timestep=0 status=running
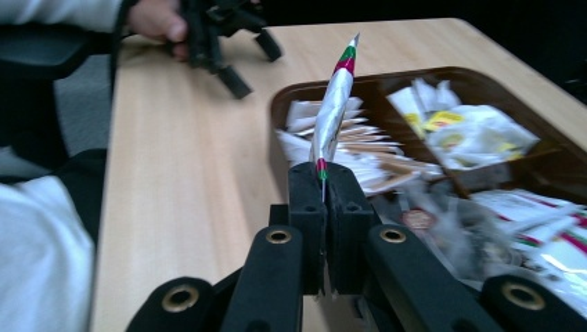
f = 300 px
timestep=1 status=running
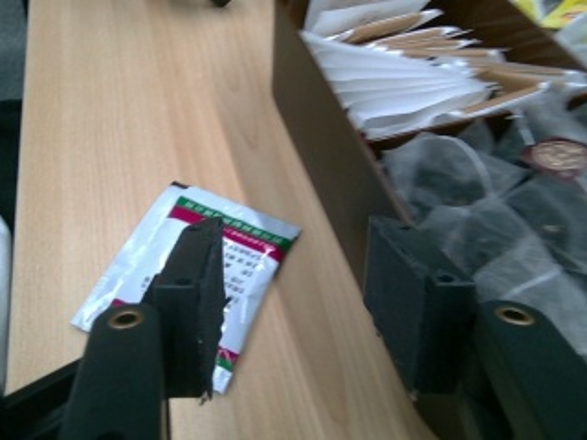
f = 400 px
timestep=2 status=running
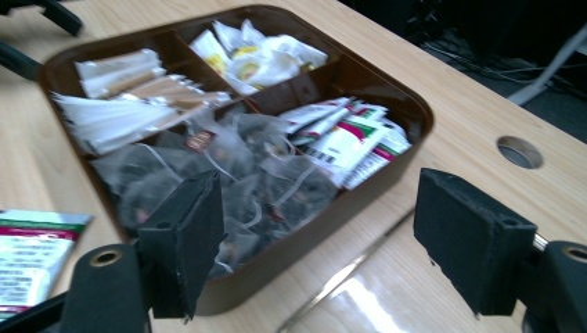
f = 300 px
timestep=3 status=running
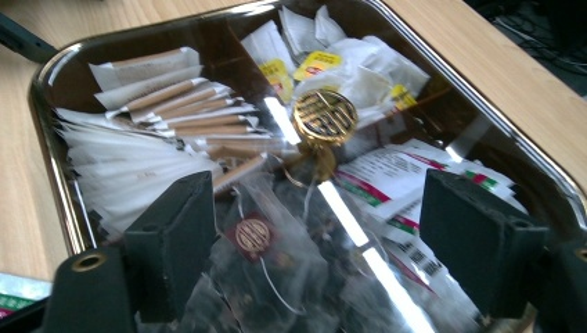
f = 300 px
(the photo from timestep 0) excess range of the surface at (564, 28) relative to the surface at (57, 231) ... 95.6 cm.
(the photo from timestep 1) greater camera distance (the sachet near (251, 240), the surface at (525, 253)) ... The sachet near (251, 240).
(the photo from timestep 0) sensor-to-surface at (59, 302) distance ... 22.7 cm.
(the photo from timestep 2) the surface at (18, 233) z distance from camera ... 21.3 cm.
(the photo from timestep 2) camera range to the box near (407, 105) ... 27.9 cm.
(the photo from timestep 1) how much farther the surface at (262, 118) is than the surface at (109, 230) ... 4.8 cm.
